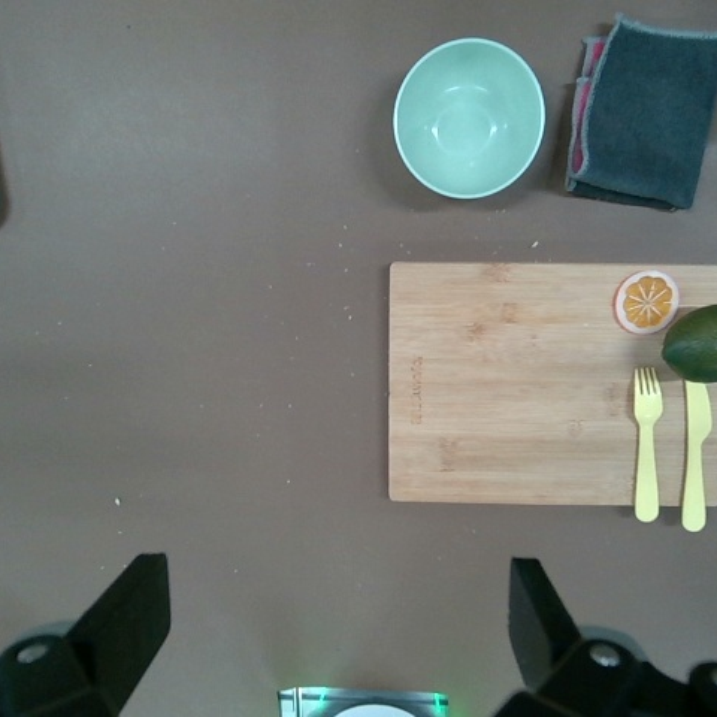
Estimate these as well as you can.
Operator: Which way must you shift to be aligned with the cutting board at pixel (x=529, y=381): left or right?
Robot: It's right for the cutting board at pixel (x=529, y=381).
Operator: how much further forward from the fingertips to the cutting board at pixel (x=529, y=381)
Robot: Approx. 384 millimetres.
